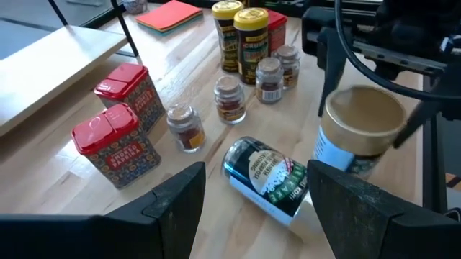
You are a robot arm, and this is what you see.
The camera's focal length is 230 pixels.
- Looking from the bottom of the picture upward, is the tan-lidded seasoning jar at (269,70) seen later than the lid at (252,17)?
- No.
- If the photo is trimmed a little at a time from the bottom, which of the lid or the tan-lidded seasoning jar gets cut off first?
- The tan-lidded seasoning jar.
